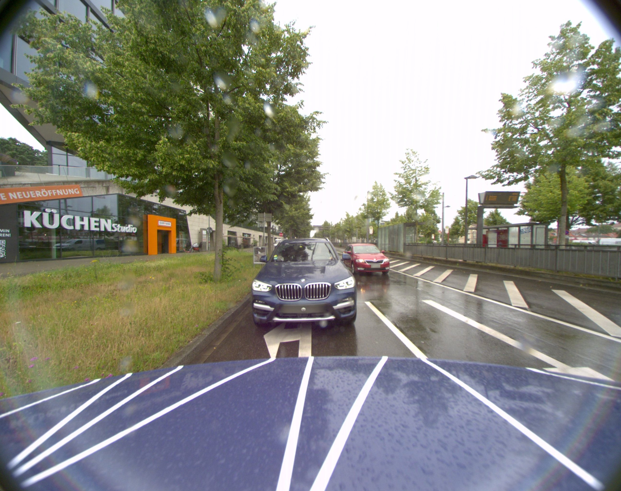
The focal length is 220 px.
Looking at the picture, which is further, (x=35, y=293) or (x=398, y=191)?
(x=398, y=191)

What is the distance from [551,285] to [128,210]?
148ft

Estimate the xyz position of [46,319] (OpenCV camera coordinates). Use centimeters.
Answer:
(-494, 134, 407)

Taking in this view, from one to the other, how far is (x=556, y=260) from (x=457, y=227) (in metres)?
45.5

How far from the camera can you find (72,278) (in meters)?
7.98

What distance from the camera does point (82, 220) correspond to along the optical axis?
15669mm

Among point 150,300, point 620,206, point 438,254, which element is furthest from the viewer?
point 620,206

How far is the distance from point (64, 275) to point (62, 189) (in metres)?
10.8

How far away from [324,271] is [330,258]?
763mm

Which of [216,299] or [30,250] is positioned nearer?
[216,299]

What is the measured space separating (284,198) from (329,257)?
11763 mm

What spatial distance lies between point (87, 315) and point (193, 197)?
419 cm

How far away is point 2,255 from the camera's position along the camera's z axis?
1174 centimetres

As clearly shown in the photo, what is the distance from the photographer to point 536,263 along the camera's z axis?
25.7 feet

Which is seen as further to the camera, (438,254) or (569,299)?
(438,254)

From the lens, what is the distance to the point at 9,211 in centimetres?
1200

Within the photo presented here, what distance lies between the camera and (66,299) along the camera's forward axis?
17.2 feet

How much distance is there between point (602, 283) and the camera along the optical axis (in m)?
6.14

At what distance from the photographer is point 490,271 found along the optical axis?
31.5ft

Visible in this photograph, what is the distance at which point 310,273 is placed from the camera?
14.1ft

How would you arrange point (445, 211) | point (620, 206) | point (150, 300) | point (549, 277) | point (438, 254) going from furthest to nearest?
point (445, 211), point (620, 206), point (438, 254), point (549, 277), point (150, 300)

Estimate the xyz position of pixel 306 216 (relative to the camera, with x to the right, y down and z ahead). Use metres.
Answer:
(-0.96, -5.29, 36.83)

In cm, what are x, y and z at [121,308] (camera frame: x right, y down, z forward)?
(-389, 124, 446)
